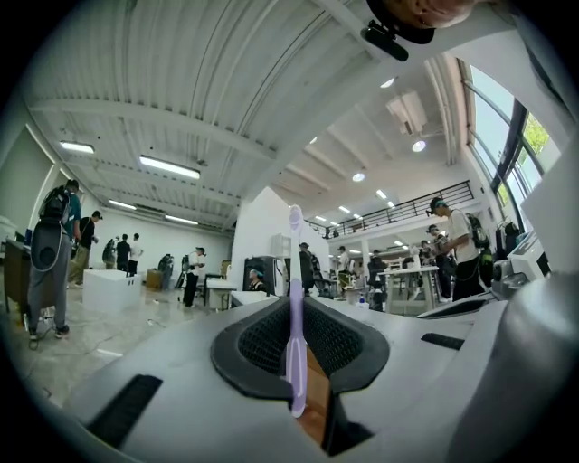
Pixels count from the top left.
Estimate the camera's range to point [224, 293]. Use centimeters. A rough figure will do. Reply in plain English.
The depth of point [224, 293] is 202 centimeters.

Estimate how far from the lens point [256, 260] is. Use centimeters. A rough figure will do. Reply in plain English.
In this image, the depth of point [256, 260] is roughly 252 centimeters.

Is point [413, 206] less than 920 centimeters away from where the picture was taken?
yes

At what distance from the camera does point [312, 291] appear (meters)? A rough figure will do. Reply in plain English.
Point [312, 291] lies at roughly 1.60 meters from the camera.

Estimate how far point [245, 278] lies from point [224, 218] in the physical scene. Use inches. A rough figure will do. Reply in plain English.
Taking depth into account, point [224, 218] and point [245, 278] are 106 inches apart.

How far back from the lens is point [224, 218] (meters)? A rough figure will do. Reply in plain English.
The distance from the camera to point [224, 218] is 4.39 meters.

